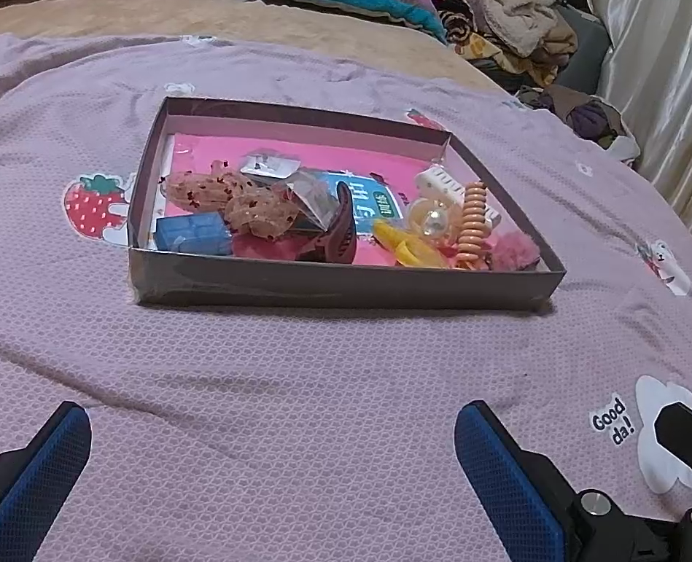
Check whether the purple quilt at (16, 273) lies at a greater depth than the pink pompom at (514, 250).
No.
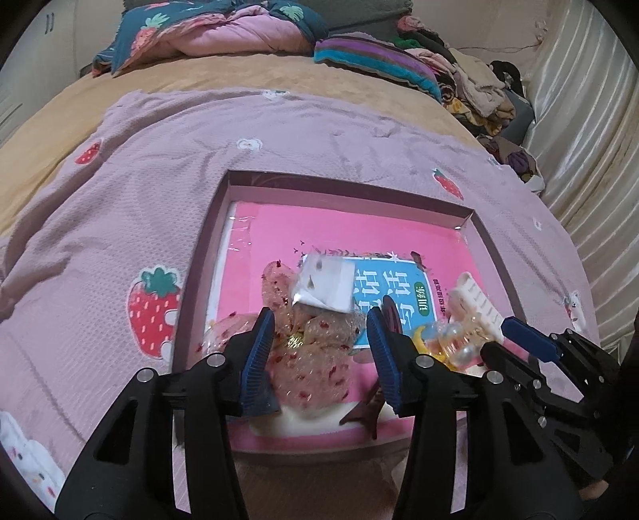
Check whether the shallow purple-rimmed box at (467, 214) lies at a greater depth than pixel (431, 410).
Yes.
